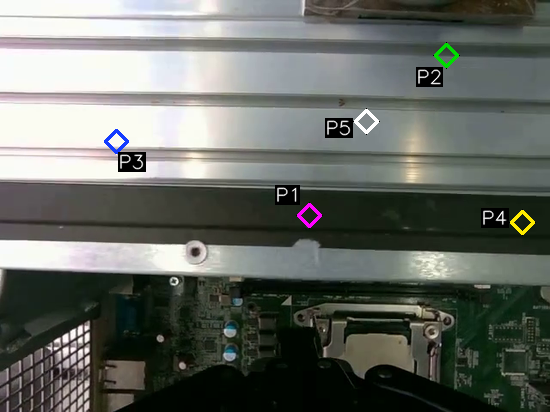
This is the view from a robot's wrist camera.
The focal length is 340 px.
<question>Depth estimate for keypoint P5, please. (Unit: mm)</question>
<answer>242 mm</answer>
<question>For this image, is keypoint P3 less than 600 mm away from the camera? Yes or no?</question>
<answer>Yes</answer>
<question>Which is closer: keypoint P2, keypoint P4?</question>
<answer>Keypoint P4</answer>
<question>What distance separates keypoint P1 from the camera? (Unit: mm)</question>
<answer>69 mm</answer>
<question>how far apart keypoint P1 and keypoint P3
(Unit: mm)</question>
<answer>217 mm</answer>
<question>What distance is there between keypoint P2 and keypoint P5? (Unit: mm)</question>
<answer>74 mm</answer>
